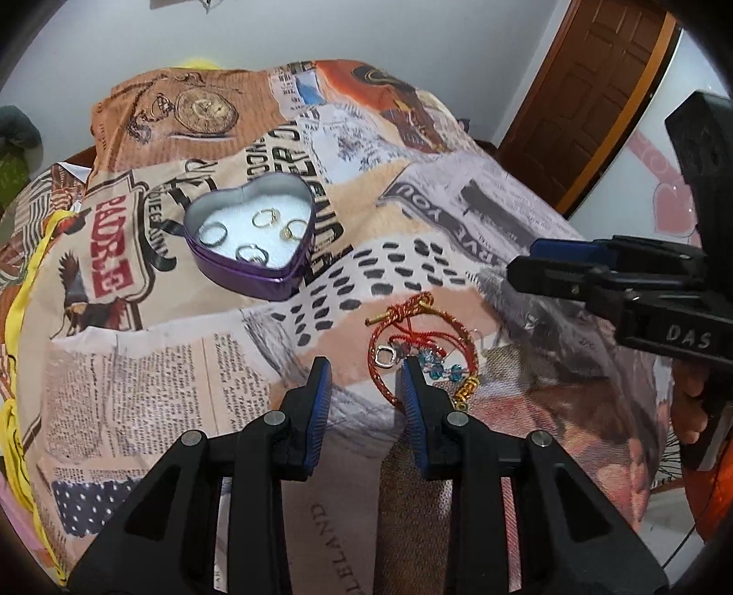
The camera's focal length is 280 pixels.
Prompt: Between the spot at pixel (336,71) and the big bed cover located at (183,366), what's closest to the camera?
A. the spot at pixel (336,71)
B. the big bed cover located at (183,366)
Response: B.

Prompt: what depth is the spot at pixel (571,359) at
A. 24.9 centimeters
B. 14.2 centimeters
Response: B.

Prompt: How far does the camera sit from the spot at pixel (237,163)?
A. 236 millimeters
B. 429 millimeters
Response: A.

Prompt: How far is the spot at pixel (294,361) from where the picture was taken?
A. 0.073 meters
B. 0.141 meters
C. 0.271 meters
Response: B.

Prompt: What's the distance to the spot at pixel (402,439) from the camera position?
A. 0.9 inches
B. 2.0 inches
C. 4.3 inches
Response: C.

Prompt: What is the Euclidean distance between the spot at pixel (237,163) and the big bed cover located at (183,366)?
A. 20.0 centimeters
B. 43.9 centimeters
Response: A.

